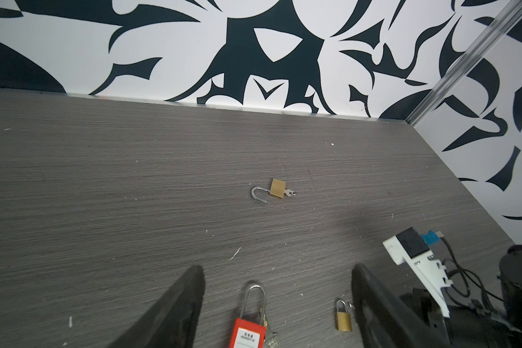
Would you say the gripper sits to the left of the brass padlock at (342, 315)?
yes
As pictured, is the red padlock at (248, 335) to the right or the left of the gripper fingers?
left
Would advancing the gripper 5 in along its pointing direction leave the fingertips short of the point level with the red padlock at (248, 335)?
no
